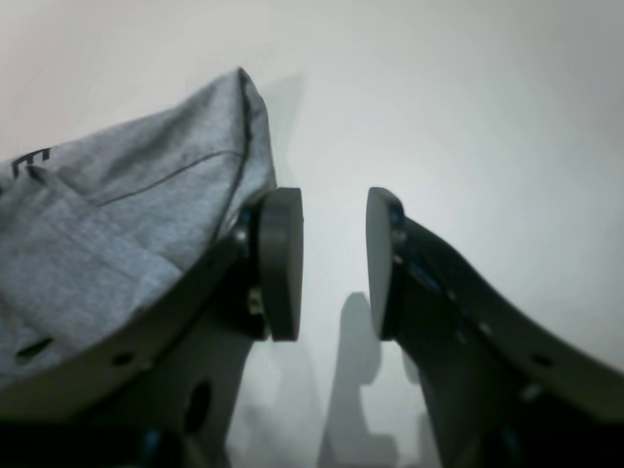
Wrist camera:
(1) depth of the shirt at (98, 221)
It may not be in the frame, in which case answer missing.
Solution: roughly 9.6in
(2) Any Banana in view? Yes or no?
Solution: no
